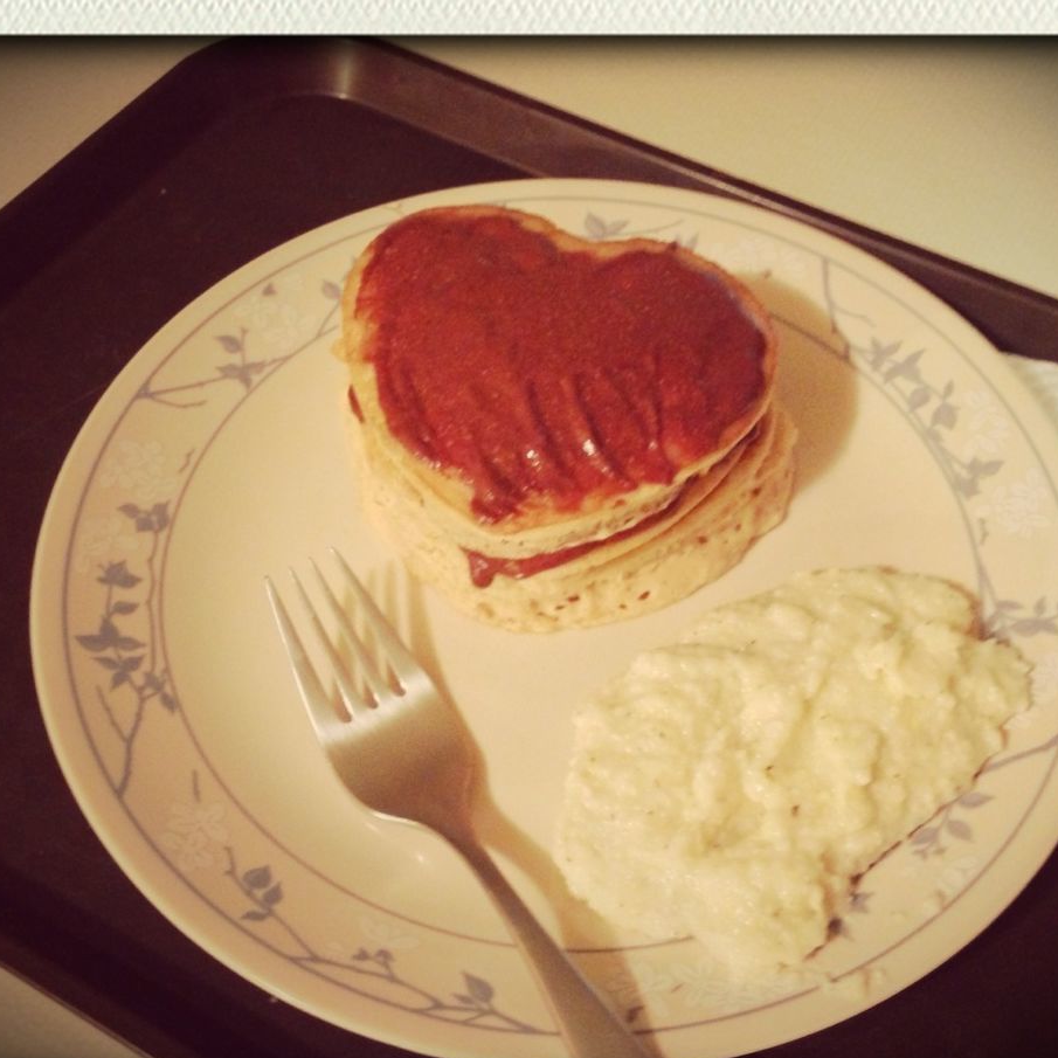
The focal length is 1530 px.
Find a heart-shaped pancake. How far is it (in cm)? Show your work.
Location: (554, 400)
Opposite edges: (339, 351), (788, 449)
Apparent span = √((788 - 339)² + (449 - 351)²) = 460 px
Physical span ≈ 10.5 cm
Distance = focal length · physical span / apparent span = 1530 · 10.5 / 460 = 34.9 cm
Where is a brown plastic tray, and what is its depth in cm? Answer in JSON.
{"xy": [14, 427], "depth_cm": 39.8}
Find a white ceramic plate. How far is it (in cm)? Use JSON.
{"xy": [398, 892], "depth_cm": 33.7}
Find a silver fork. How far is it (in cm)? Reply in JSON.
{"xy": [435, 796], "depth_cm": 34.2}
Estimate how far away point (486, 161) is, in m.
0.44
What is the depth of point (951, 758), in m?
0.34
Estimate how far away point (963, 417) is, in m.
0.39
